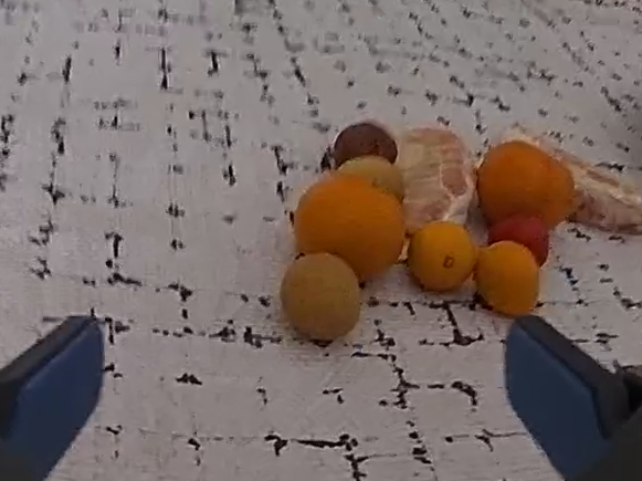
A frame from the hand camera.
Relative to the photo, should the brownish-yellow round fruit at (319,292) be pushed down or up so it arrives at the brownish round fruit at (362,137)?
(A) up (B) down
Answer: (A) up
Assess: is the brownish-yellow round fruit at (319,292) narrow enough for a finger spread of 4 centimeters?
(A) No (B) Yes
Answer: (B) Yes
